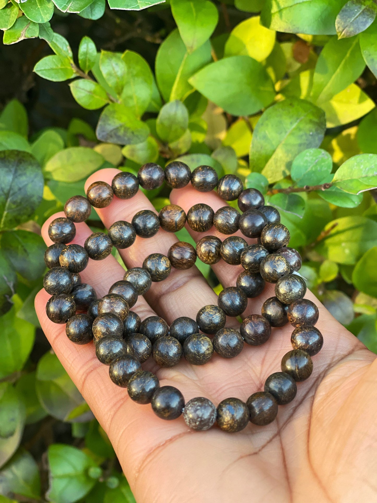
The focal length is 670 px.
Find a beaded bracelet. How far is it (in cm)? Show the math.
Pixel: (210, 320)
Edges: (55, 219), (310, 372)
Span in the image = sqrt((310 - 55)^2 + (372 - 219)^2) = 297 px
Physical span: about 8.1 cm
Distance = focal length * physical span / span in the image = 670 * 8.1 / 297 = 18.3 cm
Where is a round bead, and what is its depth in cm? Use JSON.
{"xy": [199, 414], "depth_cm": 15.9}
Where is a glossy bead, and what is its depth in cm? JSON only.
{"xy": [232, 415], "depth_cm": 16.1}
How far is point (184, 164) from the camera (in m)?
0.200
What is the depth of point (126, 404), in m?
0.167
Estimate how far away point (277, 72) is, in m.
0.209
